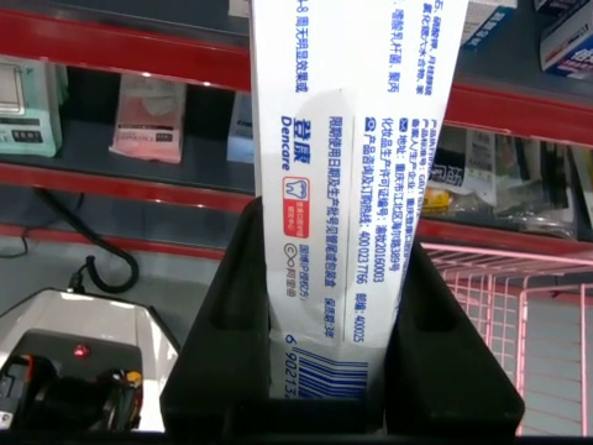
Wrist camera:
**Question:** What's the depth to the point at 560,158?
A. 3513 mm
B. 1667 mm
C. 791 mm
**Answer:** C

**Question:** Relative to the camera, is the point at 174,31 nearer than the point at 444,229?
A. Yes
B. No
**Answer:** A

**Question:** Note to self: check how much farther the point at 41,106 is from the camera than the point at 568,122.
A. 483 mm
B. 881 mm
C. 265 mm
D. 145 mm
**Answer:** C

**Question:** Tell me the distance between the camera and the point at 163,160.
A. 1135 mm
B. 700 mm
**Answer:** B

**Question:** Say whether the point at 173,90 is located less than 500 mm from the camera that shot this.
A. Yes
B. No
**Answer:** B

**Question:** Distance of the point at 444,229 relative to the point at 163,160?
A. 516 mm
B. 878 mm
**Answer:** A

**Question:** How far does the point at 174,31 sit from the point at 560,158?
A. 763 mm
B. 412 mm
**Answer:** A

